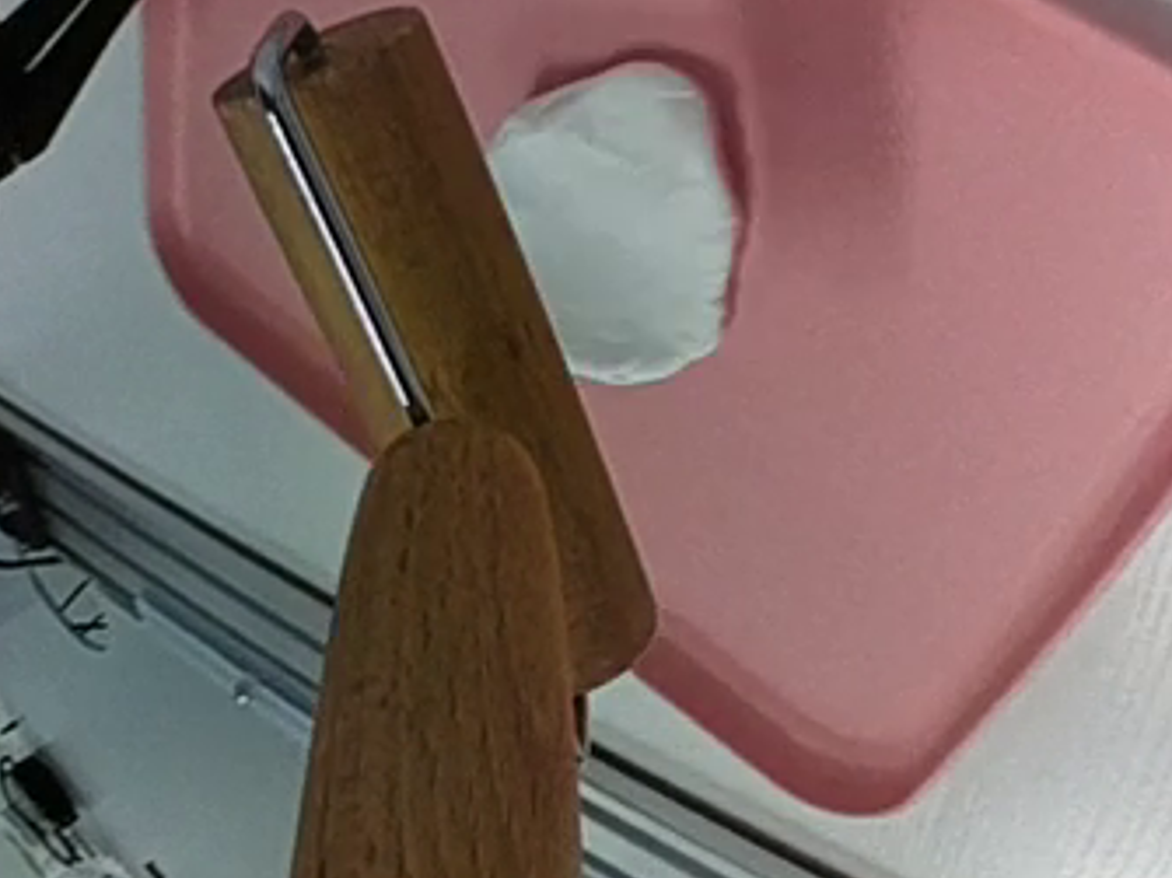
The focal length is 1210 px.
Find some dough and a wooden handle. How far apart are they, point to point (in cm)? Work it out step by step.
Dough: at (610, 176), depth ≈ 26.0 cm
Wooden handle: at (439, 869), depth ≈ 9.3 cm
Difference across the image ≈ 9.8 cm
Depth difference = 26.0 - 9.3 = 16.7 cm
Total distance = √(difference across the image² + depth difference²) = √(9.8² + 16.7²) = 19.4 cm
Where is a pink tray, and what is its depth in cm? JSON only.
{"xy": [1023, 257], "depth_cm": 21.0}
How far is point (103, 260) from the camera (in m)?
0.478
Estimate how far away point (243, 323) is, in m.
0.412
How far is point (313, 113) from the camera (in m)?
0.144
